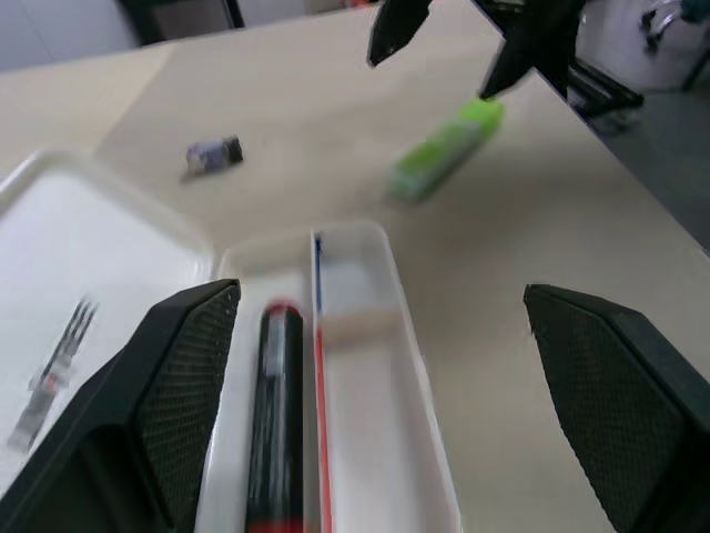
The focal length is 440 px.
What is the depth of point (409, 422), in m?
0.16
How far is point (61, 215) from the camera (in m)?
0.17
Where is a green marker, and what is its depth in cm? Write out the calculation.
Location: (425, 167)
Edge pixels: (433, 135), (460, 164)
Apparent size = sqrt((460 - 433)**2 + (164 - 135)**2) = 40 px
True size ~ 2.7 cm
Distance from the camera = focal length * true size / apparent size = 440 * 2.7 / 40 = 29.7 cm
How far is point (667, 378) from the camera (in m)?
0.06
